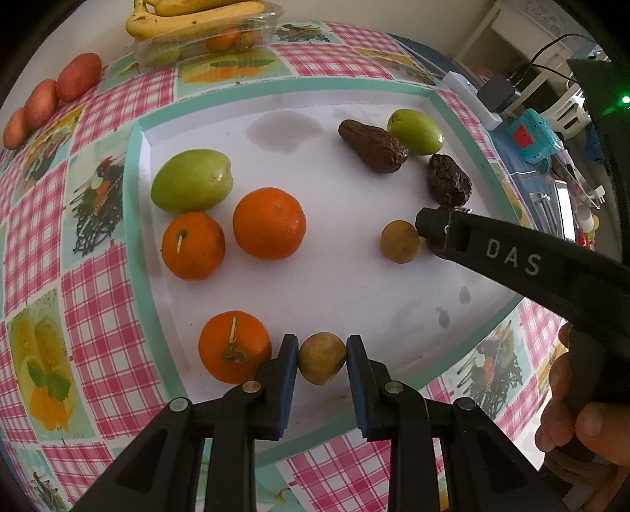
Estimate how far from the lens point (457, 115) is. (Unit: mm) 231 millimetres
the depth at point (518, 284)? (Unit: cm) 5 centimetres
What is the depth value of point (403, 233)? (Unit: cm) 14 centimetres
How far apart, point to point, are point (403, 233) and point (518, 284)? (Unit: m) 0.09 metres
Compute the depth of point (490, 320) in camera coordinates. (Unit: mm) 152 millimetres
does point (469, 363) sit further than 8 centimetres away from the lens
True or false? True
